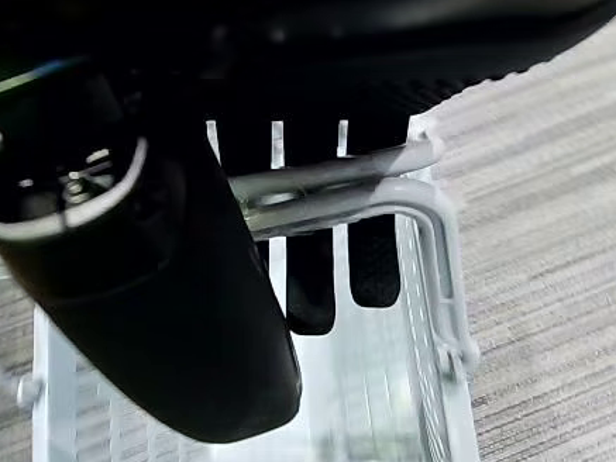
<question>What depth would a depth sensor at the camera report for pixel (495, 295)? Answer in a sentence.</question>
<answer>It's 0.697 m away.</answer>
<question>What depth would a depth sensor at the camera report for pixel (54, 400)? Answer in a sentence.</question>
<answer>It's 0.238 m away.</answer>
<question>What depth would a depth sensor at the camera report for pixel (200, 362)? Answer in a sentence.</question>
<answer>It's 0.072 m away.</answer>
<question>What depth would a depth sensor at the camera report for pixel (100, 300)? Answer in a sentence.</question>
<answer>It's 0.058 m away.</answer>
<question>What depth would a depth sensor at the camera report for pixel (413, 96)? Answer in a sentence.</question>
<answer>It's 0.072 m away.</answer>
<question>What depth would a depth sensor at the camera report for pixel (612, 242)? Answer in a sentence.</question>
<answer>It's 0.723 m away.</answer>
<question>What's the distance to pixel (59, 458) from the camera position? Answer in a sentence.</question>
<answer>I'd say 0.237 m.</answer>
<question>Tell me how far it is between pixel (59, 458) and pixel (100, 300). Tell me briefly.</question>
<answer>Estimated: 0.248 m.</answer>
